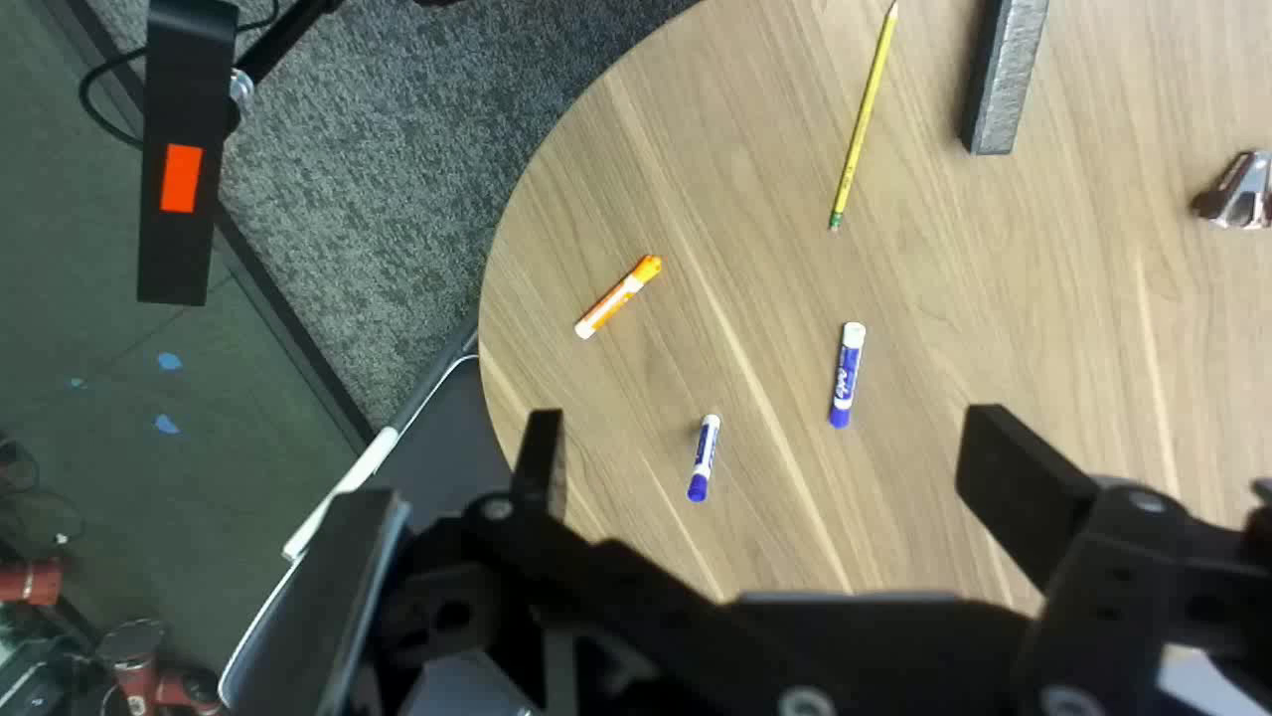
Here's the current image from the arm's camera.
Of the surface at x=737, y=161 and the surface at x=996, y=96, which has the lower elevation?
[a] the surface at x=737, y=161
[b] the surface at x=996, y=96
a

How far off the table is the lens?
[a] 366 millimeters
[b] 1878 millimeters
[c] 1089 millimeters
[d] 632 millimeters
d

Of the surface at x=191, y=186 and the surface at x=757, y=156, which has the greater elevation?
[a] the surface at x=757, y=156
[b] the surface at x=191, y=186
b

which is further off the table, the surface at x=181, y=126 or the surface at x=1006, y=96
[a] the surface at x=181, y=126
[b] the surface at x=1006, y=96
a

